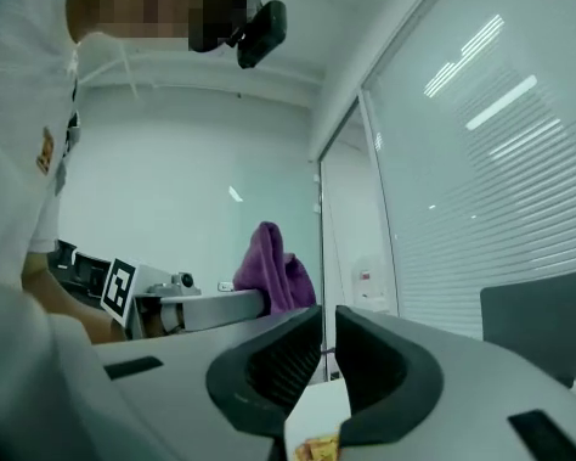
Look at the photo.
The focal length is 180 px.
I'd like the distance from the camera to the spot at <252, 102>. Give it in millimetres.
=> 2178
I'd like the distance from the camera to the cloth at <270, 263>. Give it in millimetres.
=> 155
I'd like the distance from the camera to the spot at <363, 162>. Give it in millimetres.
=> 1967
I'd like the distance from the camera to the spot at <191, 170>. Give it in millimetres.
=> 1805
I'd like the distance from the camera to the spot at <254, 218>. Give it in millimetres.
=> 1766
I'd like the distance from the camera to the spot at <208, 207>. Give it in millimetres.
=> 1738
